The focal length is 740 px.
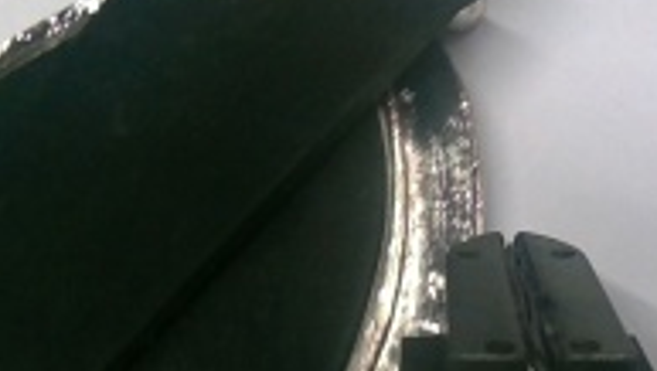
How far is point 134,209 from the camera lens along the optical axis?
0.124 meters

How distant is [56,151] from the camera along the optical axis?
0.448 feet

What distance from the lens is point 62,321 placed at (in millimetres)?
114

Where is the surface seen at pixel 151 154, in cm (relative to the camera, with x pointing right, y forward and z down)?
(-2.9, 13.0, -0.5)

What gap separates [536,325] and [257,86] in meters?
0.071

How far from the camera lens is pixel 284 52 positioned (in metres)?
0.135

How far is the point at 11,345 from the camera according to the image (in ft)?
0.374

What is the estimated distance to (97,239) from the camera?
0.403 ft

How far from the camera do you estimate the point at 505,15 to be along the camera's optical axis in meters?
0.146

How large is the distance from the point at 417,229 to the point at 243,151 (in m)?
0.033

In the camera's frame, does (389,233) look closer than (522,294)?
No

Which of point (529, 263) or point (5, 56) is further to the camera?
point (5, 56)

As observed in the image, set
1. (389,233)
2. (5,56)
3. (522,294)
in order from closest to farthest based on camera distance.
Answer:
(522,294), (389,233), (5,56)

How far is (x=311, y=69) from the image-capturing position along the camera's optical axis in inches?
5.13

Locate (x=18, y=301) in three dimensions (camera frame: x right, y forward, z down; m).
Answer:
(-0.046, 0.119, 0.018)

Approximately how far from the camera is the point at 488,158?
0.123 m

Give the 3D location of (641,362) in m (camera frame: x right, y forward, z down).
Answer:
(0.034, 0.076, 0.019)

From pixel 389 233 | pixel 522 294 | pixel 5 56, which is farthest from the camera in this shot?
pixel 5 56

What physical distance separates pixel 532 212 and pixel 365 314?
38mm

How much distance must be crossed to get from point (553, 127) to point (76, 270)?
0.271ft

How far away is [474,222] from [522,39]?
0.052 metres

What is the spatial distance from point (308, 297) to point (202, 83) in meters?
0.048
